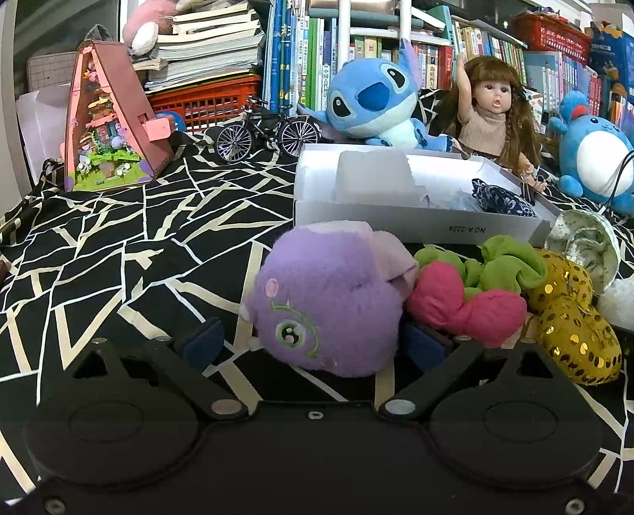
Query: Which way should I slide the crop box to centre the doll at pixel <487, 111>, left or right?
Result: Right.
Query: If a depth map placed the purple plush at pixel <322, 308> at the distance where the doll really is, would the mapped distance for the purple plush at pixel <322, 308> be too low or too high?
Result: Too high.
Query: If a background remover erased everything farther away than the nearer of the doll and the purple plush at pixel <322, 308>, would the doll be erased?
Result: Yes.
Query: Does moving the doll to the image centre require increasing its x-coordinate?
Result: No.
